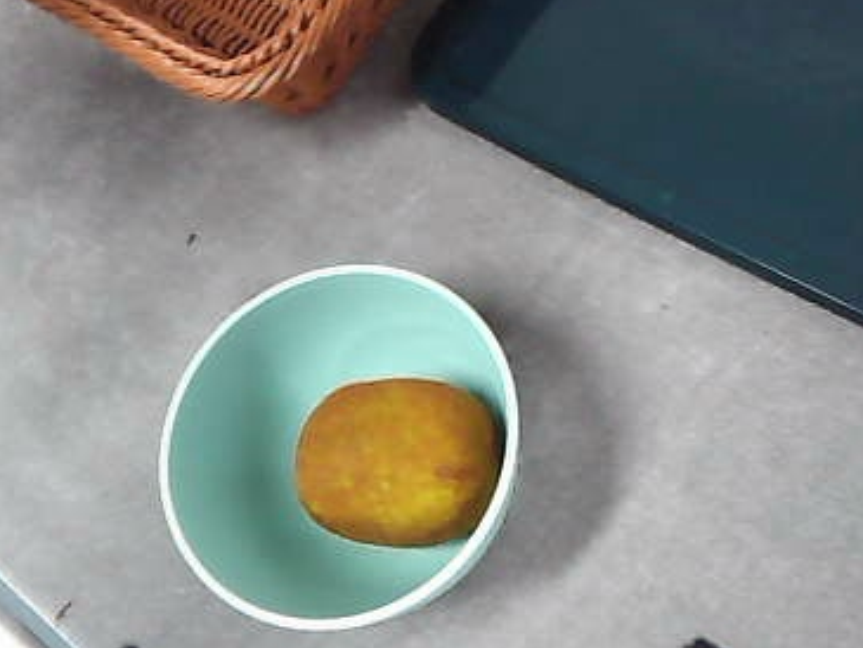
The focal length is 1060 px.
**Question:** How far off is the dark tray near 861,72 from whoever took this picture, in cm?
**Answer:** 37.5

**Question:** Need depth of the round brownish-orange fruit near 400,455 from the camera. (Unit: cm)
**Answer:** 33.4

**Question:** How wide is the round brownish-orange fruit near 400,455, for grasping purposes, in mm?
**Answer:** 67

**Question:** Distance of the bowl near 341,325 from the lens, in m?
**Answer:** 0.376

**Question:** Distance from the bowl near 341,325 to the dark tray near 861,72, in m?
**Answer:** 0.203

